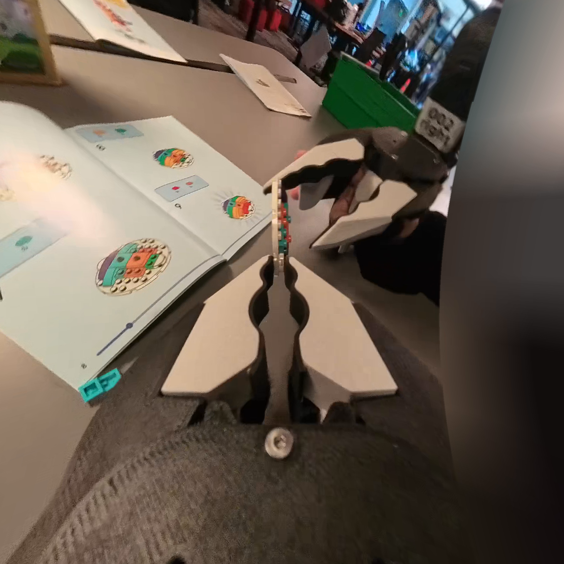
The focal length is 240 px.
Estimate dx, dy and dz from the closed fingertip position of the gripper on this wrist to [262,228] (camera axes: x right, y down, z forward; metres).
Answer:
(-0.020, -0.039, 0.089)

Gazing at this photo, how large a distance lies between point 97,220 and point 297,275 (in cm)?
13.0

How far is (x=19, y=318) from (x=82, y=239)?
4.9cm

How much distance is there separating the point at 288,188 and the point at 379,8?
22.942 feet

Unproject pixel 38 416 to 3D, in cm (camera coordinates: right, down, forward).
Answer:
(-10.8, 6.0, 10.5)

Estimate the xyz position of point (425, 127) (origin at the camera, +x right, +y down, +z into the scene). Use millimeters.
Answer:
(126, -136, 208)

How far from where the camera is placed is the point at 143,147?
22.5 centimetres

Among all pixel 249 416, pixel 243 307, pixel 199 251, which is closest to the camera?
pixel 243 307

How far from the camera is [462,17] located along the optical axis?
419.2cm

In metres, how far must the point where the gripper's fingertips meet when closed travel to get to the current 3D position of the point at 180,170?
0.158

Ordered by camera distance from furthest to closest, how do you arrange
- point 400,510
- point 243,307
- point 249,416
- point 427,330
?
1. point 427,330
2. point 249,416
3. point 243,307
4. point 400,510

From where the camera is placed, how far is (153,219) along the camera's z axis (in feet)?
0.538

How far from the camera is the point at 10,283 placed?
0.395 ft

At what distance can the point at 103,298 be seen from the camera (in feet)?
0.430

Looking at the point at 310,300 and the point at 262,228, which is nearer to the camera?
the point at 310,300

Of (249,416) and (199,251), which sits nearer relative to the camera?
(249,416)

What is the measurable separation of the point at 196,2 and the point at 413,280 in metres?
2.348

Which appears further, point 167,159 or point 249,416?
point 167,159

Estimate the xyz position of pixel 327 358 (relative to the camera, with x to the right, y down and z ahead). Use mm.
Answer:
(14, 24, 73)

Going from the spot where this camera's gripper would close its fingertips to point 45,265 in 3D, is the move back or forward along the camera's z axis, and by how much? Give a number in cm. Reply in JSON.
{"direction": "back", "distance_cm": 2.5}

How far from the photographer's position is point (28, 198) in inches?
5.34

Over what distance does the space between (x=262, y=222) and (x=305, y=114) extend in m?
0.385

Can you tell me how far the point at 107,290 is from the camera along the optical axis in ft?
0.437

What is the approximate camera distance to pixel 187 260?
158mm

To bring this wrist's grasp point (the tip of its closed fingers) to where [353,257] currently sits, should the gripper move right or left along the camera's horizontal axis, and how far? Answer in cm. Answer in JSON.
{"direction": "right", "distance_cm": 8.8}

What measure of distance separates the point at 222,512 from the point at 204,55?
606 millimetres

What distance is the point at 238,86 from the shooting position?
0.425m
